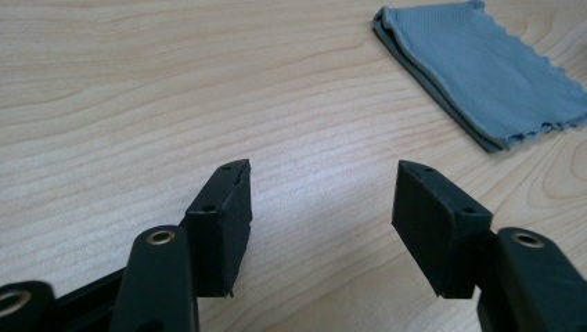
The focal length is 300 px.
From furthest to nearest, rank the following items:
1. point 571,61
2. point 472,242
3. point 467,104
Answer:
1. point 571,61
2. point 467,104
3. point 472,242

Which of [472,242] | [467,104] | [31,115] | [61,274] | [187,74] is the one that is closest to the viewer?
[472,242]

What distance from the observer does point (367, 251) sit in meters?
0.115

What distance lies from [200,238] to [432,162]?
121 mm

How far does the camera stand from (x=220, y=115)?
0.453ft

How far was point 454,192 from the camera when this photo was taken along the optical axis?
7.6 centimetres

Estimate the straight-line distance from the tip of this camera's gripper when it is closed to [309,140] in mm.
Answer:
33

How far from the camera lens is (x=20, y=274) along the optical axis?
8.9 cm

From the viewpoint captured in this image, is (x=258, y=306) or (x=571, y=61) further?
(x=571, y=61)

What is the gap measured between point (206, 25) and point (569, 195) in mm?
216

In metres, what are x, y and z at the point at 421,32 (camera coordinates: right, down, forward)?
(0.091, -0.096, 0.214)

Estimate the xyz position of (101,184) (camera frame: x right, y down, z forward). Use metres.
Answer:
(-0.070, 0.007, 0.109)

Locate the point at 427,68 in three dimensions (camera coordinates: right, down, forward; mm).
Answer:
(80, -59, 179)

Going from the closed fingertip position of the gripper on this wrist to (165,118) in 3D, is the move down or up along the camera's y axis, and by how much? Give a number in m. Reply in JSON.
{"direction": "up", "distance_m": 0.028}

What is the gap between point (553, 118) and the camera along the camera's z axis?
0.597 feet

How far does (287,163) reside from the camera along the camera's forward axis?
13.1 centimetres

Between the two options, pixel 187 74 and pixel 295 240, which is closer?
pixel 295 240

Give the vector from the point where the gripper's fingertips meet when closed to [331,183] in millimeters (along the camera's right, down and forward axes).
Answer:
(7, 0, 16)

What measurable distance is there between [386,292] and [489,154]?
0.102 meters

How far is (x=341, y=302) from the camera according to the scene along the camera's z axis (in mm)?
103

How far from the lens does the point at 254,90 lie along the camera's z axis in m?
0.151

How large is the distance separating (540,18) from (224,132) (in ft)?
1.047

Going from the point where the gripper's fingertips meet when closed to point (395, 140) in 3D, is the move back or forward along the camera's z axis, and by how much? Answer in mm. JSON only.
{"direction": "forward", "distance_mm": 38}

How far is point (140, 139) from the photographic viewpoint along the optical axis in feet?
0.403

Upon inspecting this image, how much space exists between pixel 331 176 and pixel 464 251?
6.8 centimetres

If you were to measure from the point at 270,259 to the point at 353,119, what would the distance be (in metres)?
0.084

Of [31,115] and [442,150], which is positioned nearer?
[31,115]
